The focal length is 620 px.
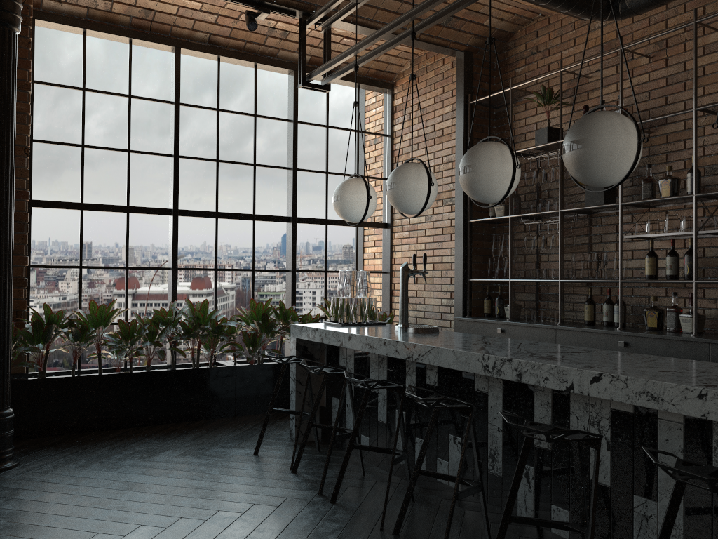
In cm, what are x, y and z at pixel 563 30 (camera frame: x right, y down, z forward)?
(182, -213, 554)

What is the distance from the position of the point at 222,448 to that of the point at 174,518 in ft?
4.46

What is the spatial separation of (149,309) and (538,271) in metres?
3.55

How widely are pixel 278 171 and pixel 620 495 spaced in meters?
4.79

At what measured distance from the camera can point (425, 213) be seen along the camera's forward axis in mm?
6581

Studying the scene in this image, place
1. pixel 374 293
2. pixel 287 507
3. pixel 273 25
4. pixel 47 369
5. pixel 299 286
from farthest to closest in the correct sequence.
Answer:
pixel 374 293 > pixel 299 286 > pixel 273 25 > pixel 47 369 > pixel 287 507

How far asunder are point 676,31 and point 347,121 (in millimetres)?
3388

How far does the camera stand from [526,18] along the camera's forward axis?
5.79 m

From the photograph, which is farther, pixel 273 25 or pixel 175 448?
pixel 273 25

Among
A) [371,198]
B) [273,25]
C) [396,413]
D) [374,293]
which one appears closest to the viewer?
[396,413]

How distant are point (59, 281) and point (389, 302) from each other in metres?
3.40

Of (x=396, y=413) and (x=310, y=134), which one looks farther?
(x=310, y=134)

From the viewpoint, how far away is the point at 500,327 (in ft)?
18.0

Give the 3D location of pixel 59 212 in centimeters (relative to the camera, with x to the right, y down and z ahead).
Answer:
(-261, -50, 541)

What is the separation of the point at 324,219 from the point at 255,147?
1.05 metres

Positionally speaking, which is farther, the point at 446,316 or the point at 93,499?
the point at 446,316

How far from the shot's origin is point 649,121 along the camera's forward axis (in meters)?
4.40

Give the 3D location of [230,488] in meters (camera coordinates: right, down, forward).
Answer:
(-0.76, 1.30, 3.69)

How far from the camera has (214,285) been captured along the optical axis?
6109 millimetres

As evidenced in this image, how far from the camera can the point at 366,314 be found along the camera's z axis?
480cm

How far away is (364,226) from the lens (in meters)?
6.99

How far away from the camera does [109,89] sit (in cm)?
564

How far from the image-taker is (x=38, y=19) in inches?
208
